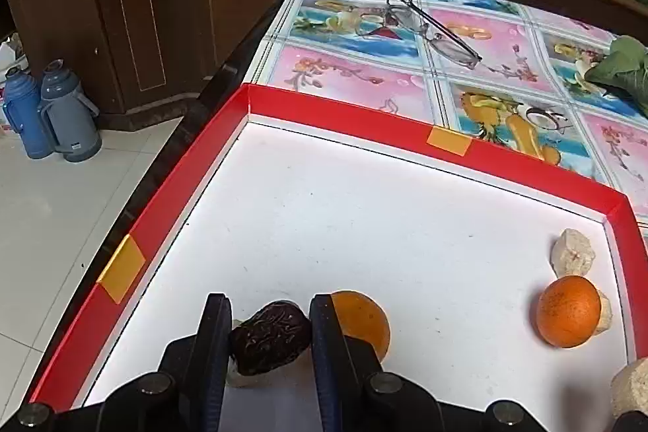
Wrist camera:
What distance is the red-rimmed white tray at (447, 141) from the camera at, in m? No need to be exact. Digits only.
0.21

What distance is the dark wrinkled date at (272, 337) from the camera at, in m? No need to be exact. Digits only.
0.11

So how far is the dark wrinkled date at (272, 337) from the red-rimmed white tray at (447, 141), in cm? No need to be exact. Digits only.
15

